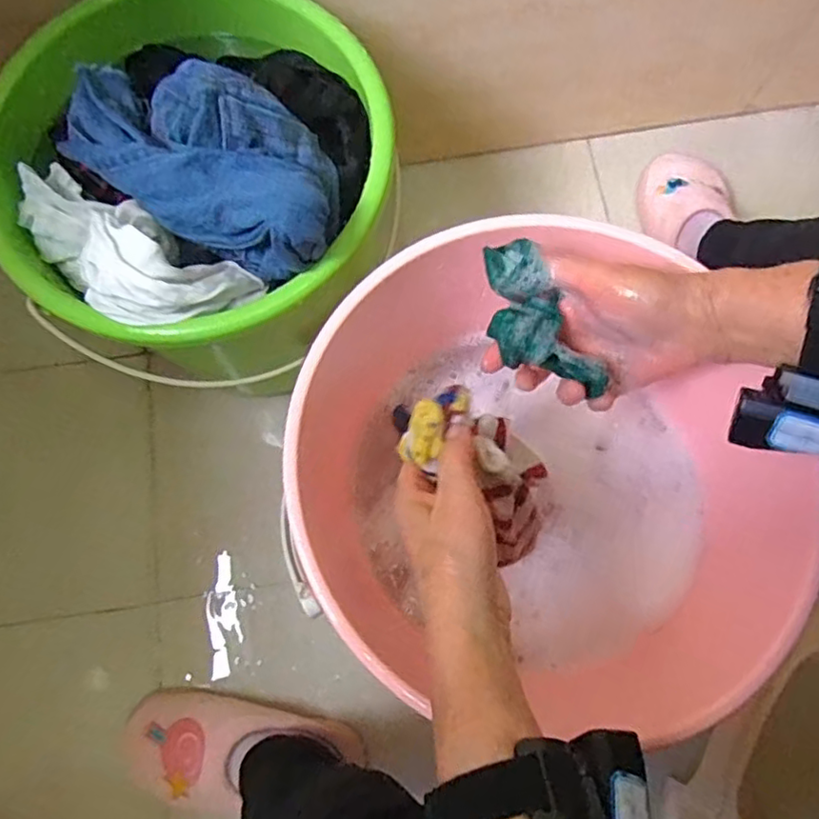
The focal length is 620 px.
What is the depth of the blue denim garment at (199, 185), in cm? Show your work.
Opposite edges: (81, 66), (331, 244)
Physical size ~ 23.0 cm
Size in the image = sqrt((331 - 81)**2 + (244 - 66)**2) = 307 px
Distance = focal length * physical size / size in the image = 620 * 23.0 / 307 = 46.4 cm
